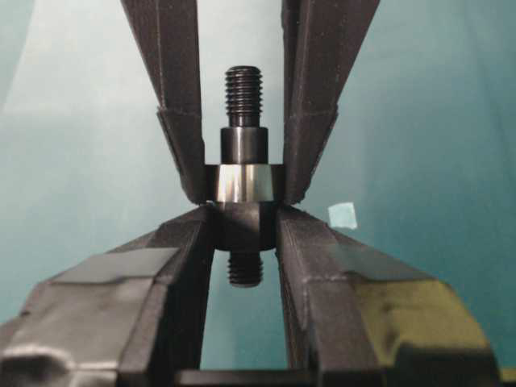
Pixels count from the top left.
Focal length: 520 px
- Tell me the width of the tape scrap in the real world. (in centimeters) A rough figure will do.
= 1
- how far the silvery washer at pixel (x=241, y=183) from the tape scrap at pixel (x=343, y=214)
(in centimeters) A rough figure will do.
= 10
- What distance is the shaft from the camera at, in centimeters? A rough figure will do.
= 15
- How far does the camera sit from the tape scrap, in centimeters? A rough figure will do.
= 23
